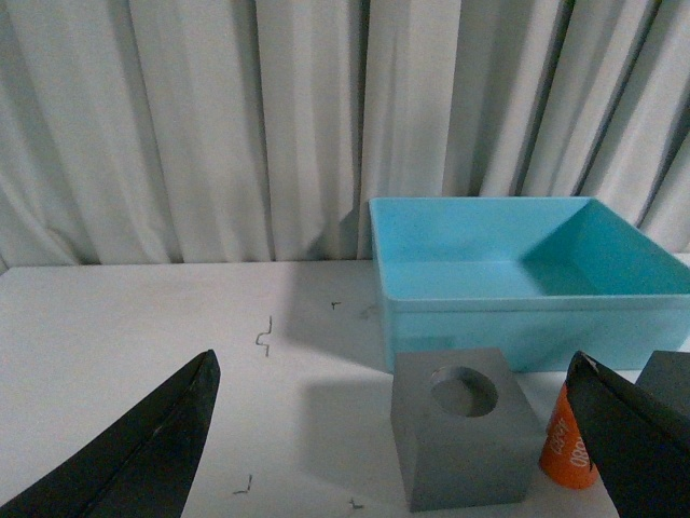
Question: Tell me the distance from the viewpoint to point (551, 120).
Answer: 21.2 in or so.

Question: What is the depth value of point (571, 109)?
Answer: Its depth is about 20.6 in.

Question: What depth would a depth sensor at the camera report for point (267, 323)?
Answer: Roughly 20.5 in from the viewpoint.

